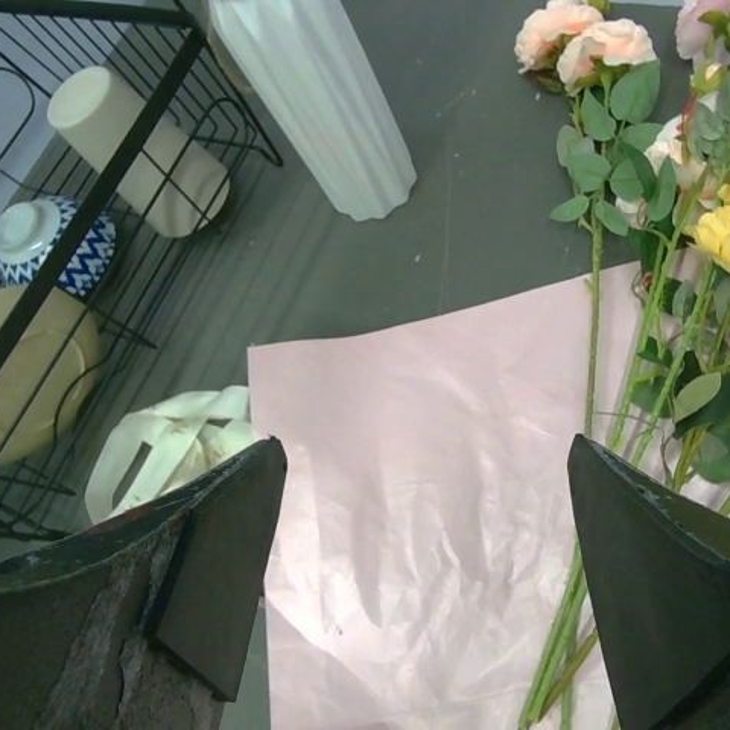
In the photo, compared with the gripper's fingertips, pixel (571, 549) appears lower.
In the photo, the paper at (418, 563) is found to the left of the gripper.
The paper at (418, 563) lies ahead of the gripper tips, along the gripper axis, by 7.9 cm.
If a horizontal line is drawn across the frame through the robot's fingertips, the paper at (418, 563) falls below it.
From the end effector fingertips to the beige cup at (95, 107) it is 43.9 cm.
